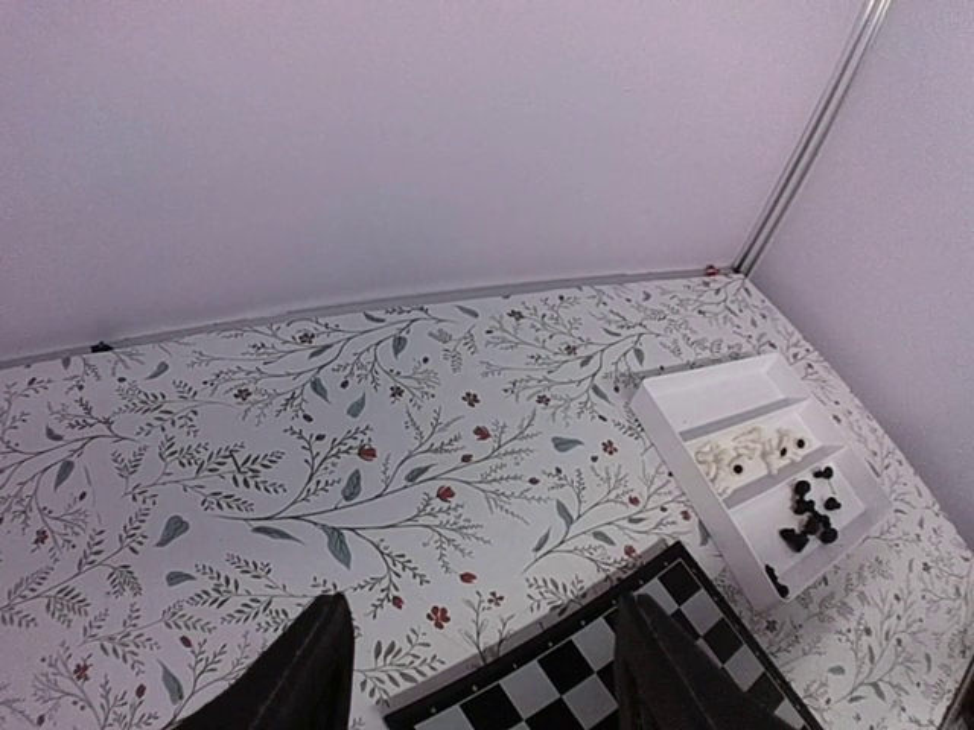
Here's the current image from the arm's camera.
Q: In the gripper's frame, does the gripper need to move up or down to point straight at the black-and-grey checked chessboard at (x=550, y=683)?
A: down
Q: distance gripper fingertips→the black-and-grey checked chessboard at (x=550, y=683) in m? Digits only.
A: 0.274
